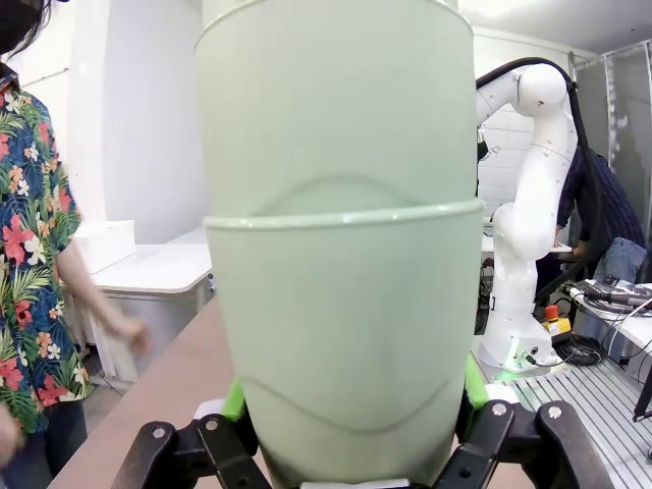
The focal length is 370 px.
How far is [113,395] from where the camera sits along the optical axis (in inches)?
71.98

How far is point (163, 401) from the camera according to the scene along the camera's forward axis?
51.7cm

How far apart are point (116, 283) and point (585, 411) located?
54.58 inches

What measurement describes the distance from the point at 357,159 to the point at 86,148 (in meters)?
2.067

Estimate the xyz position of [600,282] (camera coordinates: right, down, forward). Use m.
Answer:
(0.957, 0.109, 1.043)

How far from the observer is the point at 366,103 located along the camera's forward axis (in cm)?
6.7

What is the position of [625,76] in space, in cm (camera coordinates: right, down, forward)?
(288.2, -168.9, 242.6)

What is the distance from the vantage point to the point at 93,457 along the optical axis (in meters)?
0.368

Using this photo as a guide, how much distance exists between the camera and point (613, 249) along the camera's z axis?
5.050 ft

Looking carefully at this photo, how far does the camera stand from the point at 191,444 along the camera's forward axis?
0.088m

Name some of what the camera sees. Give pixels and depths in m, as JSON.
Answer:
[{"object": "cup stacks", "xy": [342, 255], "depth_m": 0.071}]

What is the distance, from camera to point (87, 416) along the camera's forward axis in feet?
5.274

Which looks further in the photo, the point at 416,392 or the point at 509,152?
the point at 509,152

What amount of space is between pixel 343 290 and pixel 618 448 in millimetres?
789

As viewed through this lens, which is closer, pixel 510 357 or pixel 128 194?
pixel 510 357

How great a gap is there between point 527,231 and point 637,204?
3.159 meters

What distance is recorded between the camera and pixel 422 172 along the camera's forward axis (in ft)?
0.239

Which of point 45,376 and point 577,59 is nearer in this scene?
point 45,376
